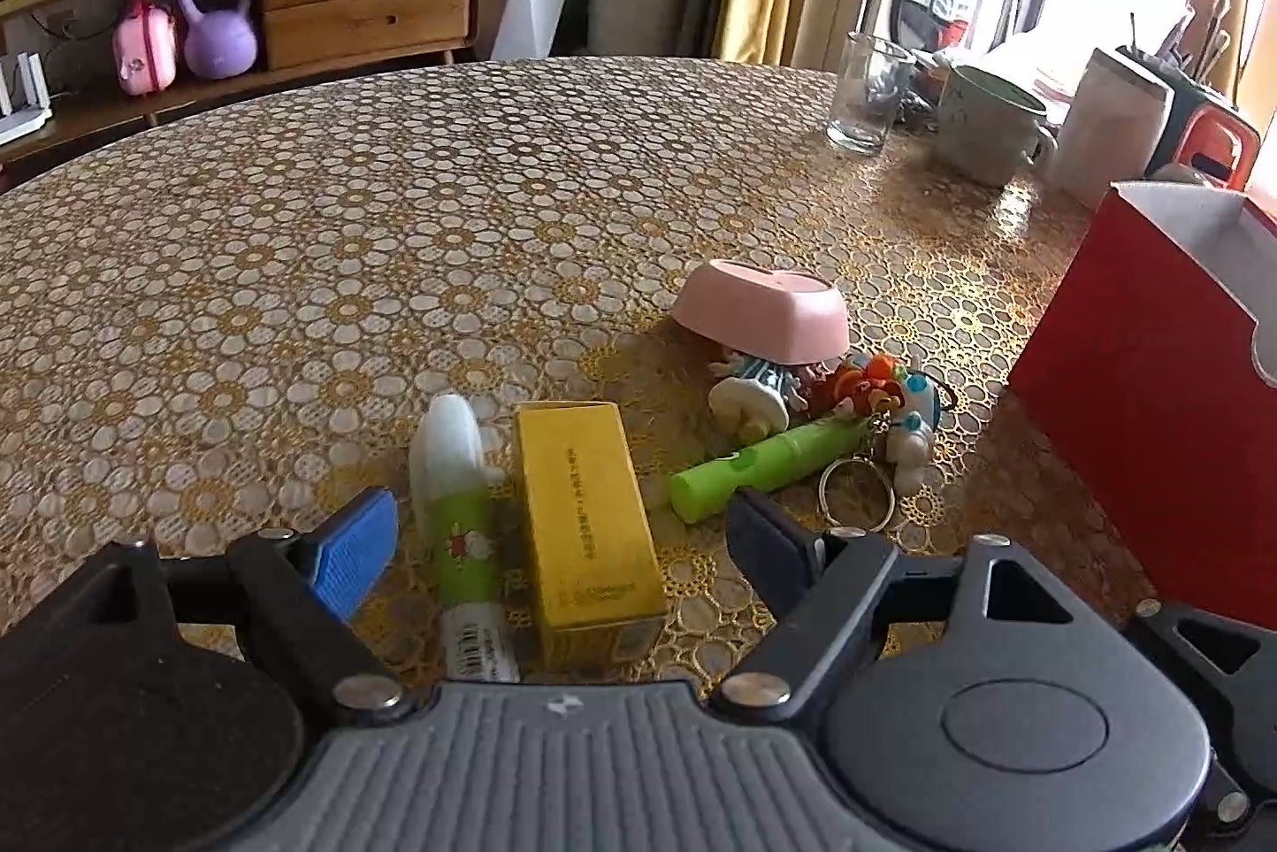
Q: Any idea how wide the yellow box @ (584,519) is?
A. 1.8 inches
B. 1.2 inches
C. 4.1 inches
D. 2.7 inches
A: B
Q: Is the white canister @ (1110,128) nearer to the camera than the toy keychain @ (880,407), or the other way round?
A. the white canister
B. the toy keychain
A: B
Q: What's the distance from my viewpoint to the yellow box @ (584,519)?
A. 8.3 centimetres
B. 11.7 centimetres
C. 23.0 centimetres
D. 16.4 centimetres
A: D
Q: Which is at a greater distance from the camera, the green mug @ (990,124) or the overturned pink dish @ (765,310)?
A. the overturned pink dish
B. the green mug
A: B
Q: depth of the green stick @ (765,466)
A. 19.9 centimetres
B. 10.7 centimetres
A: A
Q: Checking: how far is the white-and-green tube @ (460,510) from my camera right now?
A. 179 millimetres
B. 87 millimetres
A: A
